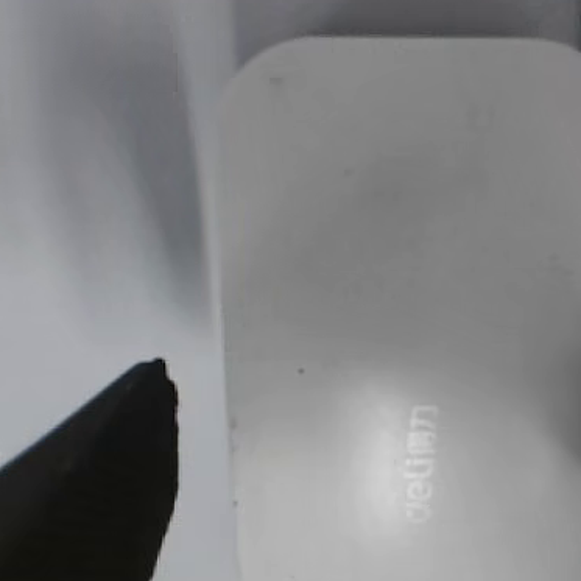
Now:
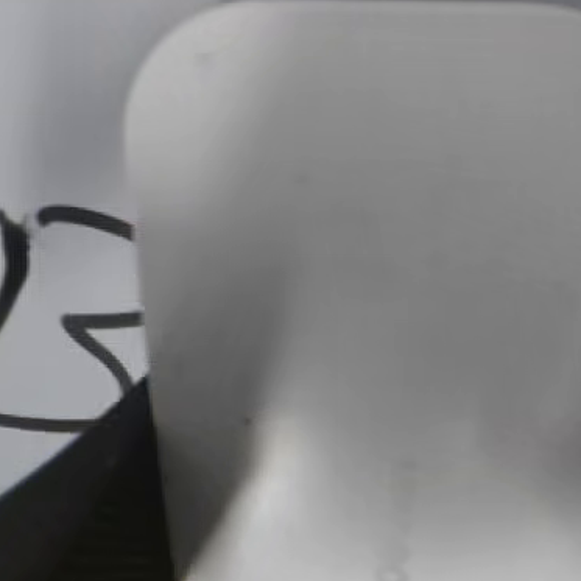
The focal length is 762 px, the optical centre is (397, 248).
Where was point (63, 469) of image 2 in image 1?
on the gripper
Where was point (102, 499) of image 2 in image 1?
on the gripper
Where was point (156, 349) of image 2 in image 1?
moved
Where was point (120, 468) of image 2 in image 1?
on the gripper
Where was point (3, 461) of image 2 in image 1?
out of view
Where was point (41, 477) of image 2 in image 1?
on the gripper
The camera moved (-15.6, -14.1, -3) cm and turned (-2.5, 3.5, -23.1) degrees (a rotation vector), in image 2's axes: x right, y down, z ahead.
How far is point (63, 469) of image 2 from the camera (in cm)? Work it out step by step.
In image 1: it moves with the camera, so can't triangulate
Estimated depth ≈ 8.6 cm
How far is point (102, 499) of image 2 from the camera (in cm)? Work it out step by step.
In image 1: it moves with the camera, so can't triangulate
Estimated depth ≈ 8.0 cm
